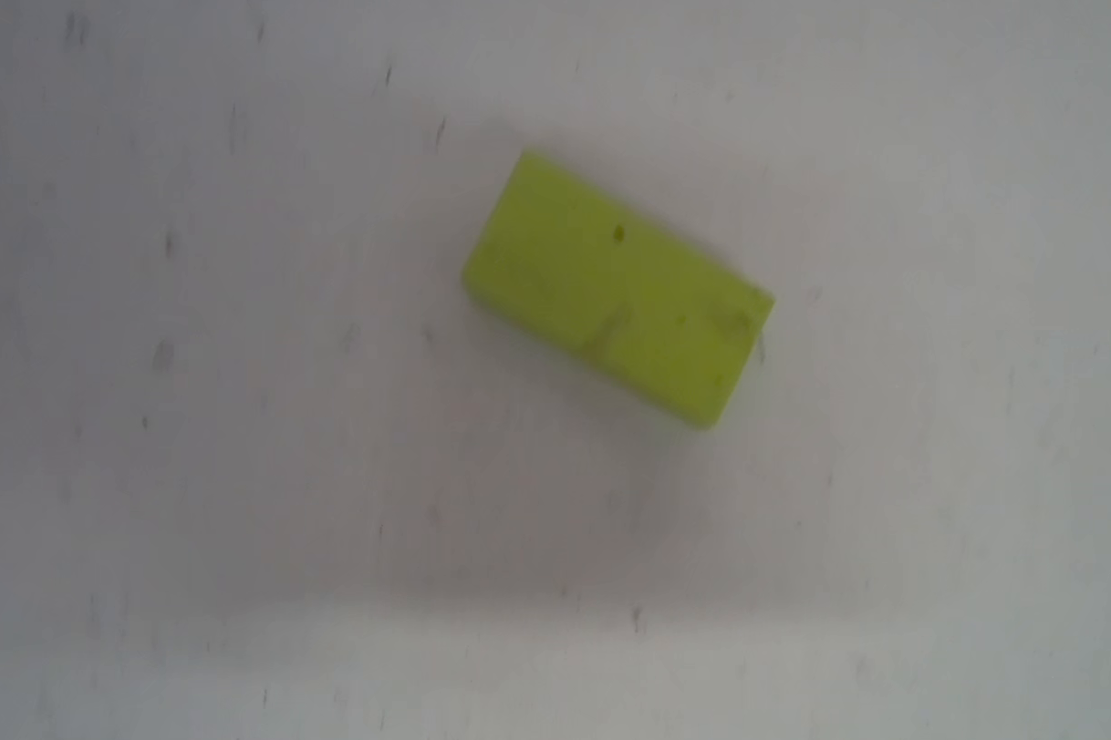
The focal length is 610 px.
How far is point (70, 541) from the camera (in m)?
0.13
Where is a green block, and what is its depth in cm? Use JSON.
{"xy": [577, 267], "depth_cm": 12.6}
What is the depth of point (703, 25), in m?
0.15
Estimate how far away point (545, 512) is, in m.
0.14
